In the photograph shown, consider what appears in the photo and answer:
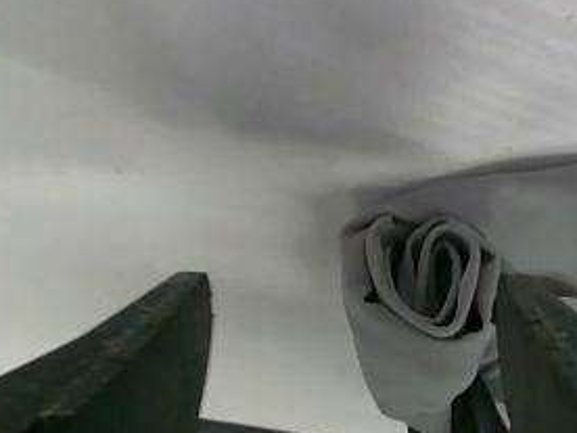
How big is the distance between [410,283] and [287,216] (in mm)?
32

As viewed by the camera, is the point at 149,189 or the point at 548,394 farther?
the point at 149,189

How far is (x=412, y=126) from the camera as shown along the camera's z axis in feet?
0.536

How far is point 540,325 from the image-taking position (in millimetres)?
110

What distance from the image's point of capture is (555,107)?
158mm

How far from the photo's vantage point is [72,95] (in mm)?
160

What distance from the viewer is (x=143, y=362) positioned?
109mm

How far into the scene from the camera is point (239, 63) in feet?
0.500

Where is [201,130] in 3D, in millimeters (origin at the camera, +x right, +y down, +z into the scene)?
(-17, -17, 167)

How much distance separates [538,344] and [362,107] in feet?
0.225

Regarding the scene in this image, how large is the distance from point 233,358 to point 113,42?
0.390 ft

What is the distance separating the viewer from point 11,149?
0.173 metres

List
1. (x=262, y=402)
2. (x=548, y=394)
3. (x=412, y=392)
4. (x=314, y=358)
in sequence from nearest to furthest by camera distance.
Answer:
(x=548, y=394) → (x=412, y=392) → (x=314, y=358) → (x=262, y=402)

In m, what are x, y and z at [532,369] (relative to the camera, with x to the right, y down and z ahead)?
(0.034, 0.021, 0.112)

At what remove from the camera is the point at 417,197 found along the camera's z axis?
0.179m

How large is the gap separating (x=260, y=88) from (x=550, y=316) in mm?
72

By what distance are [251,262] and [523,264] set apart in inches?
2.58

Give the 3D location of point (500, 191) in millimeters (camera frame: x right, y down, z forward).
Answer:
(46, -5, 174)

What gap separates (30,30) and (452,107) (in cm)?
7.9

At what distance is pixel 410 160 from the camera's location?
0.172 meters

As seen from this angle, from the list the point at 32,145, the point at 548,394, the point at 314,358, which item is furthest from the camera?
the point at 314,358
